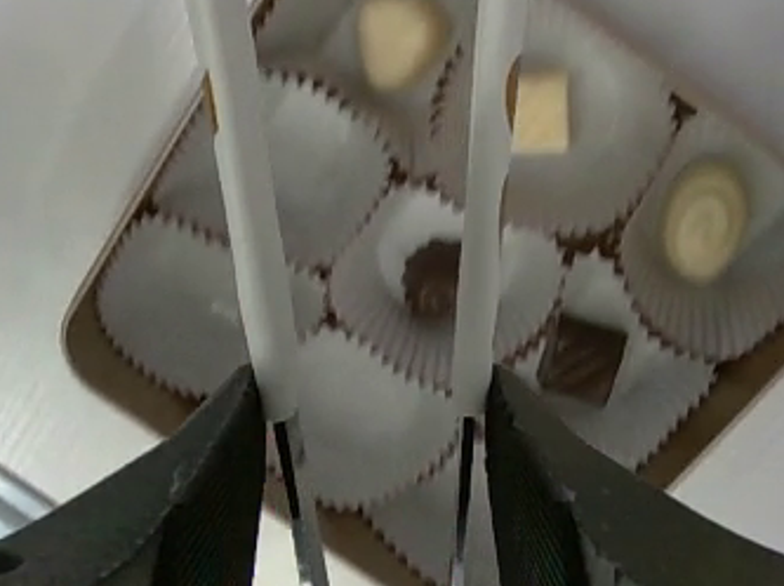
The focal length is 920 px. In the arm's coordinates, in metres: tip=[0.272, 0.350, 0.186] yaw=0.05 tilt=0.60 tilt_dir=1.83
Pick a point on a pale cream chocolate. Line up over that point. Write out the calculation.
Pale cream chocolate: pixel (705, 220)
Spot straight below the gripper: (441, 197)
Offset right in the image ≈ 0.083 m
Offset up in the image ≈ -0.007 m
Image right, in the arm's axes = (cos(yaw), sin(yaw)) = (cos(0.05), sin(0.05)) = (0.999, 0.050)
Image up, in the arm's axes = (-sin(yaw), cos(yaw)) = (-0.050, 0.999)
Move = offset right × image right + offset up × image up = 0.083 × (0.999, 0.050) + (-0.007) × (-0.050, 0.999) = (0.083, -0.003) m
Target = tip + move = (0.272, 0.350) + (0.083, -0.003) = (0.355, 0.347) m
Length of the move = √(0.083² + (-0.003)²) = 0.083 m
Lined up to begin with (within 0.02 m)? 0.083 ≥ 0.02, so no
